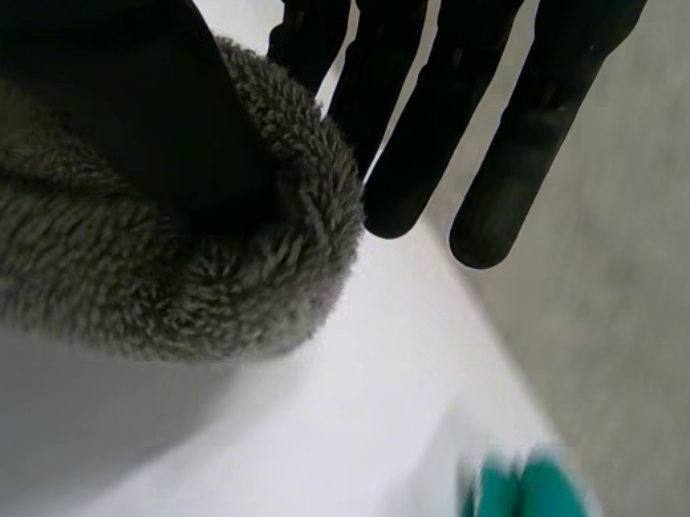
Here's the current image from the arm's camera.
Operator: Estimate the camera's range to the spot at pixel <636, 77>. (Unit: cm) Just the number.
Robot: 56.9
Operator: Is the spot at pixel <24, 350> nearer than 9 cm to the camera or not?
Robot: no
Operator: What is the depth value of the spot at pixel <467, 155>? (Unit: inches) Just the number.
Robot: 25.7
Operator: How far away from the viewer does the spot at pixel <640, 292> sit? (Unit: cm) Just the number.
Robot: 59.5
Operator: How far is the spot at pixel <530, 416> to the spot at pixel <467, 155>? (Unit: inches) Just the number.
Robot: 12.5
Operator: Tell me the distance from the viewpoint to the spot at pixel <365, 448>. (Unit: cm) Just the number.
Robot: 30.2
